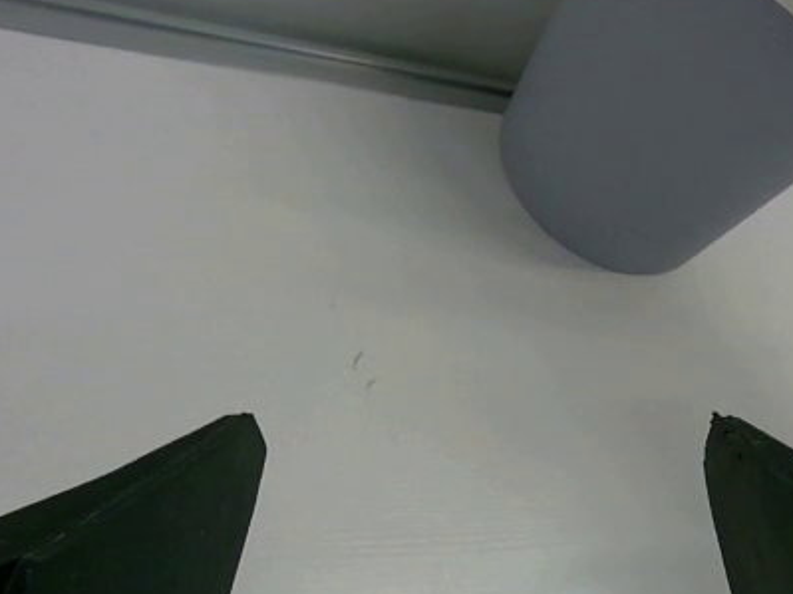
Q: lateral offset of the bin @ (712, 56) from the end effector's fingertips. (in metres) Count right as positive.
0.114
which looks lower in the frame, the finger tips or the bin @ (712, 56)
the finger tips
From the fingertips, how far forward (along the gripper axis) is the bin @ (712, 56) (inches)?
11.3
